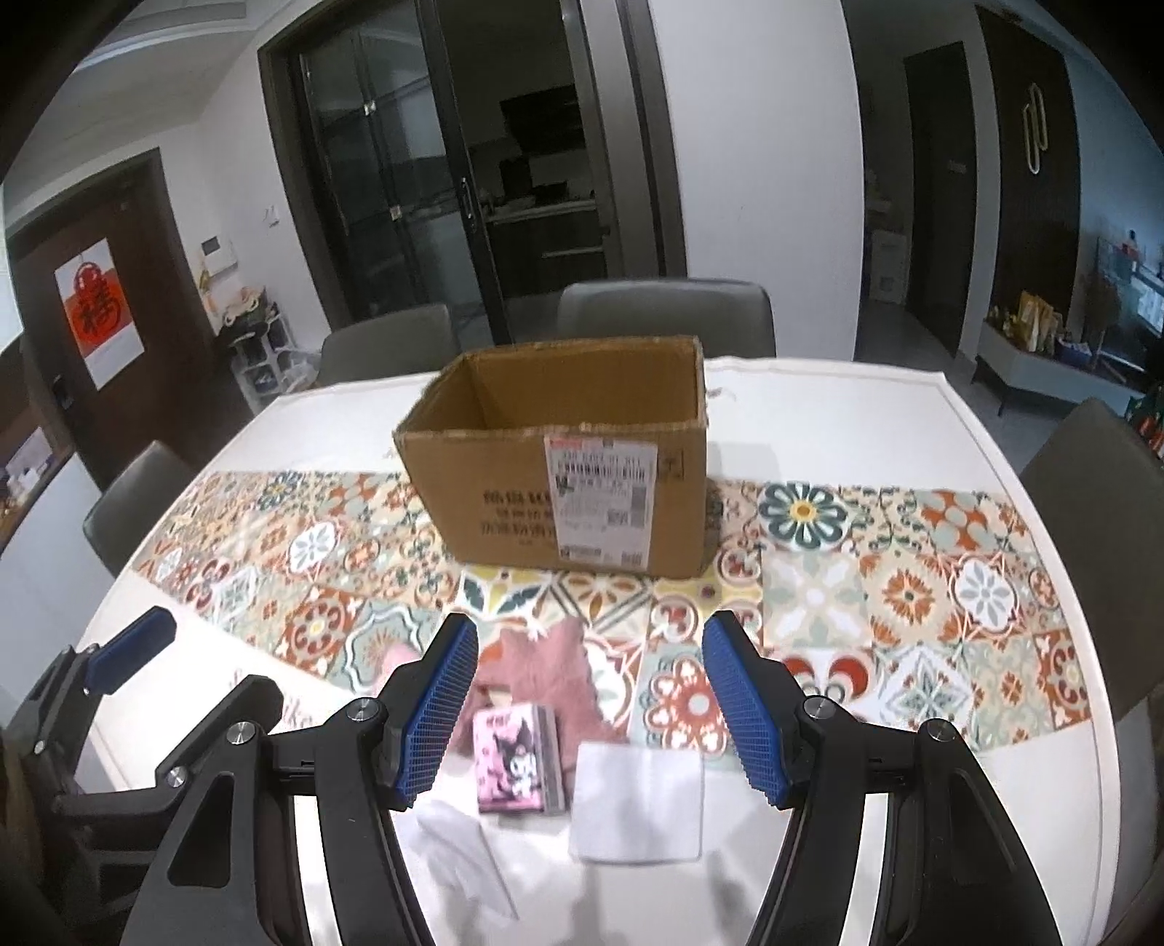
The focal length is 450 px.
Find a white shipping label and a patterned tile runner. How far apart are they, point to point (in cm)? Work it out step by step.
White shipping label: at (600, 481), depth ≈ 30.4 cm
Patterned tile runner: at (907, 605), depth ≈ 29.8 cm
Gap in the image plane ≈ 27.6 cm
Depth gap = 30.4 − 29.8 = 0.6 cm
Total distance = √(gap in the image plane² + depth gap²) = √(27.6² + 0.6²) = 27.6 cm
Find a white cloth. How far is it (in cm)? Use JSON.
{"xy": [636, 800], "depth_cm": 23.7}
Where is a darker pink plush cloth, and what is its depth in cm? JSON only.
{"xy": [547, 672], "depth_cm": 30.1}
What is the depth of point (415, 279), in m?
1.594
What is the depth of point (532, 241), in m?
3.043
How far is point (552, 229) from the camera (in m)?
2.949
